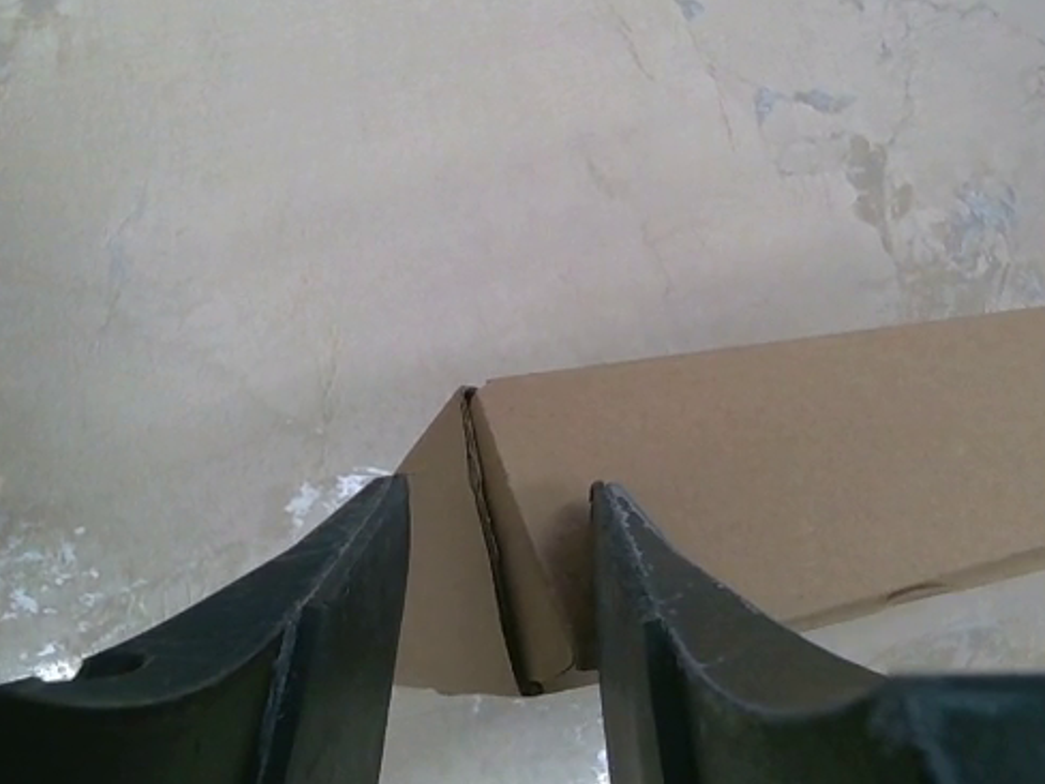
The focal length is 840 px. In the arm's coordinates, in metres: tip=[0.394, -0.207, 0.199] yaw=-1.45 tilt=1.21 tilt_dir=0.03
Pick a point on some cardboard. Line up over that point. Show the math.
Cardboard: pixel (844, 474)
Spot straight below the gripper: (481, 514)
Offset right in the picture ≈ 0.075 m
Offset up in the picture ≈ 0.009 m
Picture right, in the arm's axes = (cos(yaw), sin(yaw)) = (cos(-1.45), sin(-1.45)) = (0.121, -0.993)
Picture up, in the arm's axes = (-sin(yaw), cos(yaw)) = (0.993, 0.121)
Move = offset right × picture right + offset up × picture up = 0.075 × (0.121, -0.993) + 0.009 × (0.993, 0.121) = (0.018, -0.073) m
New position = tip + move = (0.394, -0.207) + (0.018, -0.073) = (0.412, -0.280) m
Length of the move = √(0.018² + (-0.073)²) = 0.075 m
Lined up already (within 0.02 m)? 0.075 ≥ 0.02, so no
